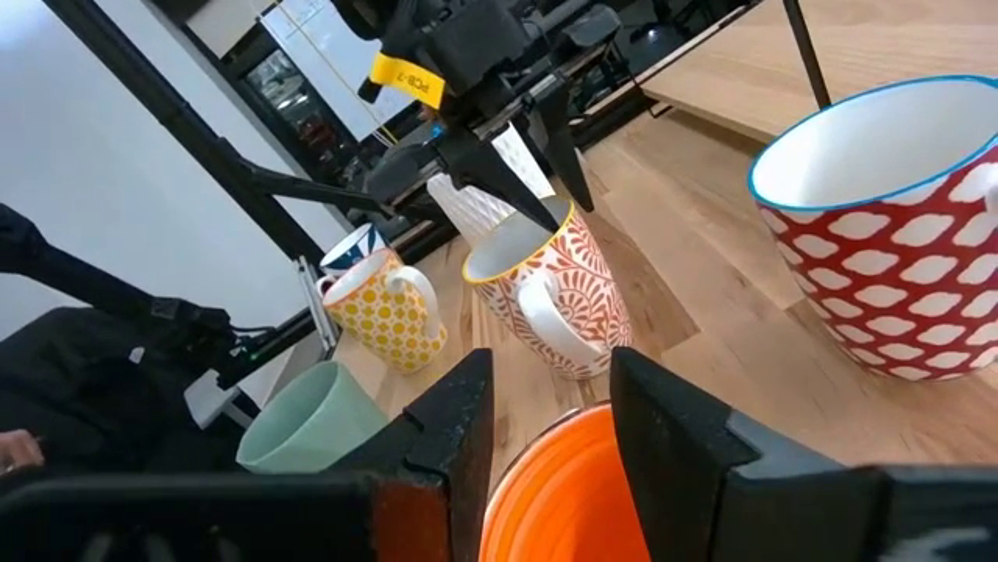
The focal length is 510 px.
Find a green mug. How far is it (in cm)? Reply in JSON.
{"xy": [320, 419], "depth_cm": 31.8}
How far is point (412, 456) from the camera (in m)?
0.06
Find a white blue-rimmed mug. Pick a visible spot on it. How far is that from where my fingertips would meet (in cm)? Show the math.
Where the fingertips would meet: pixel (558, 370), depth ~ 10.9 cm
White blue-rimmed mug: pixel (875, 180), depth ~ 22.2 cm
Ahead = object depth - fingertip depth = 22.2 - 10.9 = 11.3 cm
Right of the fingertips ~ 15.1 cm
Down from the fingertips ~ -6.4 cm
Total distance = sqrt(ahead**2 + right**2 + down**2) = sqrt(11.3**2 + 15.1**2 + (-6.4)**2) = 19.9 cm
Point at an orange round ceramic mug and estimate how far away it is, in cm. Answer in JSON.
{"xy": [559, 514], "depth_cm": 17.9}
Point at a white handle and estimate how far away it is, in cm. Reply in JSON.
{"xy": [538, 289], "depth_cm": 28.7}
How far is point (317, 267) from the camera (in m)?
0.76
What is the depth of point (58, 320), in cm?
111.1
